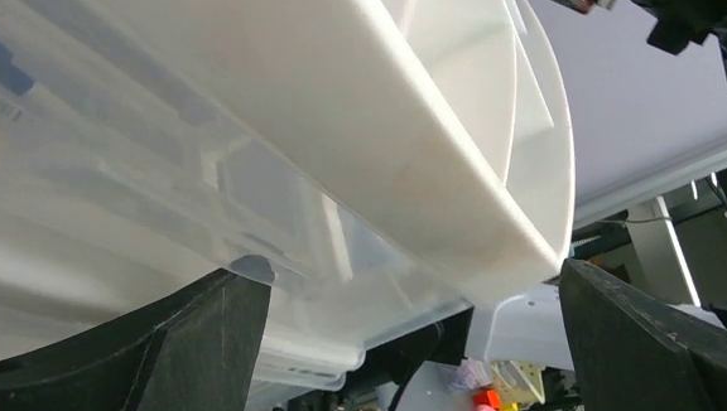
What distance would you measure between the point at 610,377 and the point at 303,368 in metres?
0.109

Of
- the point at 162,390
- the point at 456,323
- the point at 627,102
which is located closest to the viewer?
the point at 162,390

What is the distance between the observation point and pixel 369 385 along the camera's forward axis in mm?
437

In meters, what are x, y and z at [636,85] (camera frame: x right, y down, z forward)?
(0.359, -0.158, 0.678)

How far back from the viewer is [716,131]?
693 mm

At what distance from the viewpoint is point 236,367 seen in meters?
0.127

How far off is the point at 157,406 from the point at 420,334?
0.315 m

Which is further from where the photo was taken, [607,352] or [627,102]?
[627,102]

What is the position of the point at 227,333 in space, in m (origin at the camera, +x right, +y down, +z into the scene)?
(-0.029, 0.027, 0.121)

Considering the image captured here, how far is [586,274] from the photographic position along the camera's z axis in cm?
12.3

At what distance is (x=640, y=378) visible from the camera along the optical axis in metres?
0.091

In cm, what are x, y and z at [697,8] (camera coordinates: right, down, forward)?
(19.5, -11.6, 29.6)

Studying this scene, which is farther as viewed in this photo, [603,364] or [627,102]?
[627,102]

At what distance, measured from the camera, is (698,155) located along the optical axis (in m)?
0.708

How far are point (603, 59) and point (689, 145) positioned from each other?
0.181 meters

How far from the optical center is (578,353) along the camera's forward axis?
0.416 feet

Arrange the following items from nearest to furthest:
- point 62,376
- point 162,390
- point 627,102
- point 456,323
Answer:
1. point 62,376
2. point 162,390
3. point 456,323
4. point 627,102

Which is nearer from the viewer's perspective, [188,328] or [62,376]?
[62,376]

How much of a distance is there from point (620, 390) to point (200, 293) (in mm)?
86

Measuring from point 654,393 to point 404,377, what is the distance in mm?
342

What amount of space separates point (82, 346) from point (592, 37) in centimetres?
69.9

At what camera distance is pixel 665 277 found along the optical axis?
97.9cm

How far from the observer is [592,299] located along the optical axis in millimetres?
116
